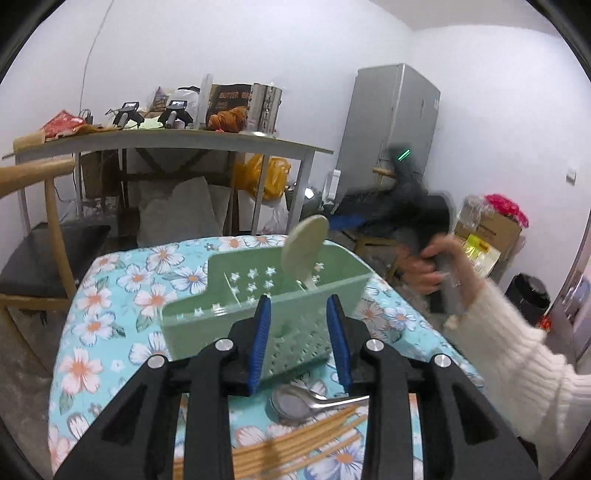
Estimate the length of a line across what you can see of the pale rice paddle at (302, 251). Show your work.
Physical span ≈ 5.9 cm
Edge pixels: (296, 279), (311, 216)
Span in pixels = √((311 − 296)² + (279 − 216)²) = 65 px
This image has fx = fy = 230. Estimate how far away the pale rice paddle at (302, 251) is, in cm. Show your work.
Depth = focal length × physical span / span in pixels = 230 × 5.9 / 65 = 20.9 cm
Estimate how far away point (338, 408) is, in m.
0.21
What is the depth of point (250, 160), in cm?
168.7
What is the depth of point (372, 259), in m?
1.73
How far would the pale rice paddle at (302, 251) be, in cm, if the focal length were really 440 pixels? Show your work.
Depth = focal length × physical span / span in pixels = 440 × 5.9 / 65 = 39.9 cm
